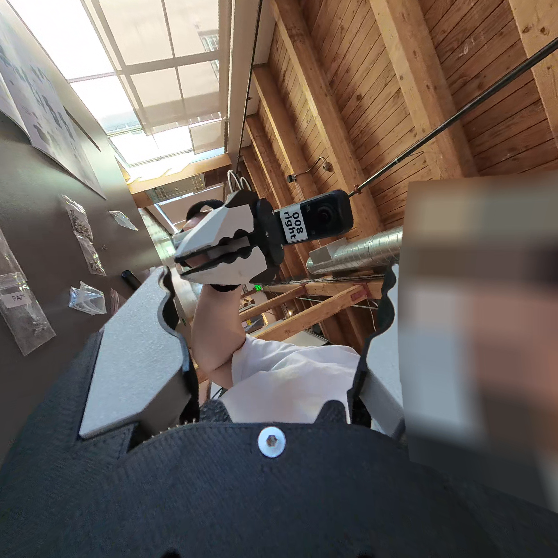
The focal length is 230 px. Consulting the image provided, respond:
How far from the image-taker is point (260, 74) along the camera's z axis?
13.315 ft

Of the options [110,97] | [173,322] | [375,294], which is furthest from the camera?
[110,97]

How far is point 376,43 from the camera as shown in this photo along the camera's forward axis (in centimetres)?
225.4

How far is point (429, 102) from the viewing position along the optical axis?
182.6cm

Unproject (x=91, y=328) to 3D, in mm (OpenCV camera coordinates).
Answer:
(-210, 56, 262)

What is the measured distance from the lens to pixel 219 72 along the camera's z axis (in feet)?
13.496

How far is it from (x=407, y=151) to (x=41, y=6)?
424.5 cm

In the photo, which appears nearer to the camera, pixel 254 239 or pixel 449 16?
pixel 254 239

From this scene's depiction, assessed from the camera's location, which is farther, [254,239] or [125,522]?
[254,239]

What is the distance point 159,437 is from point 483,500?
66mm

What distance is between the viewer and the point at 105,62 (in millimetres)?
3369

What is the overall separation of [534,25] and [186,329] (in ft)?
7.224

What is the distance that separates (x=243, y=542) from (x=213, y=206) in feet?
0.720

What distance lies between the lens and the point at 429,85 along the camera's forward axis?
6.006ft

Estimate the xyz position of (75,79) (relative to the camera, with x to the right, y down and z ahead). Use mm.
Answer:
(-2967, -2908, 3412)

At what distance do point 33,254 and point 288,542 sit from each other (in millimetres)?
305

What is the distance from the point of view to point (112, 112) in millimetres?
4157

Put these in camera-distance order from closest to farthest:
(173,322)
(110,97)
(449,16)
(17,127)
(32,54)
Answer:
(173,322)
(17,127)
(32,54)
(449,16)
(110,97)

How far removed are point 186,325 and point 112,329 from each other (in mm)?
722

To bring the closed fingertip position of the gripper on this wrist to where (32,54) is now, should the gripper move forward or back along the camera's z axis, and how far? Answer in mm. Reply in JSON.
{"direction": "forward", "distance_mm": 295}

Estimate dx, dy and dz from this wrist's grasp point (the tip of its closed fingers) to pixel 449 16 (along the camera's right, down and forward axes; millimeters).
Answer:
(1241, -1895, 1548)

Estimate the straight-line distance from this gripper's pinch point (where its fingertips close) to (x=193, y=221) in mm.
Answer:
99

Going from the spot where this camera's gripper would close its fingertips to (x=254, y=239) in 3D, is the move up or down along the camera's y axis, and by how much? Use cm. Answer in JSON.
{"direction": "up", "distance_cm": 2.6}

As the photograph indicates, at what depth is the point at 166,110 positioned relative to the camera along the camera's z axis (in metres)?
4.501

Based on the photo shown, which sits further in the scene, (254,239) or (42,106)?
(42,106)

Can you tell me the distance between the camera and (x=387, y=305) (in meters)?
0.096

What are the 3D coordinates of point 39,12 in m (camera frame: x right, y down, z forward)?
(-2.705, -3.004, 2.643)
